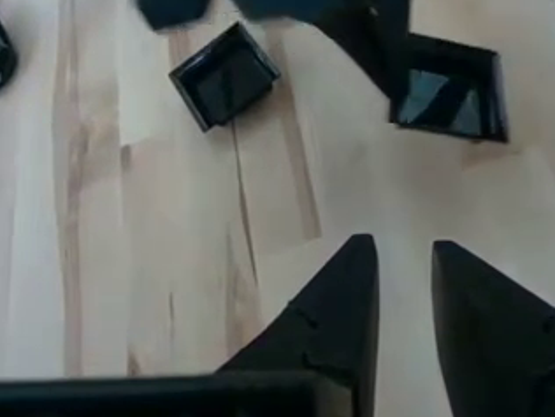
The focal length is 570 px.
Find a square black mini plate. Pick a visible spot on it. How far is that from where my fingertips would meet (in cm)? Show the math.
Where the fingertips would meet: pixel (409, 263), depth ≈ 11.0 cm
Square black mini plate: pixel (229, 76), depth ≈ 38.2 cm
Ahead = object depth − fingertip depth = 38.2 − 11.0 = 27.2 cm
Right of the fingertips ≈ -9.5 cm
Down from the fingertips ≈ -7.7 cm
Total distance = √(ahead² + right² + down²) = √(27.2² + (-9.5)² + (-7.7)²) = 29.8 cm
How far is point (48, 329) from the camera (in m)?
0.354
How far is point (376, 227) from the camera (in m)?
0.318
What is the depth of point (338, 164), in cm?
34.2
